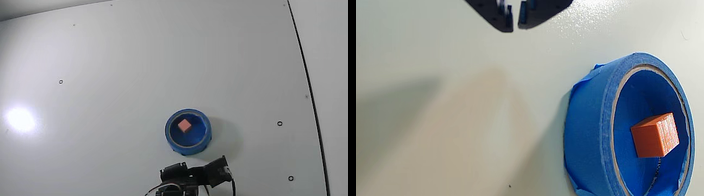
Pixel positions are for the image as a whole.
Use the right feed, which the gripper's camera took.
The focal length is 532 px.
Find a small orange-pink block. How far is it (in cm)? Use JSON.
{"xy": [655, 135], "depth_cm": 17.9}
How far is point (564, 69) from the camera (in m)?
0.17
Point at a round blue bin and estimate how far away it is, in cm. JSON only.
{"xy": [590, 132], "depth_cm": 16.1}
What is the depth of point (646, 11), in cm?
20.0
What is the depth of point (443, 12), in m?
0.14
